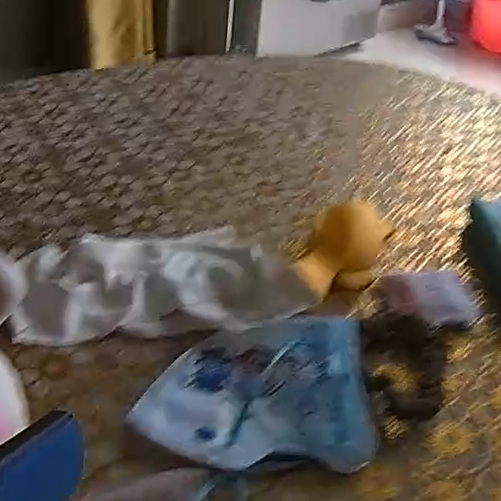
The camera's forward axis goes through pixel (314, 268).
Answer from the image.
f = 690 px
- Please state where the blue packet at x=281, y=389 is relative to the camera as three numbers (x, y, z) in meters, using axes x forward, y left, z up.
= [0.334, 0.010, -0.068]
- In the camera's frame, with x forward, y left, z up, what is the (x, y, z) position of the yellow soft toy in meters?
= [0.409, -0.027, 0.006]
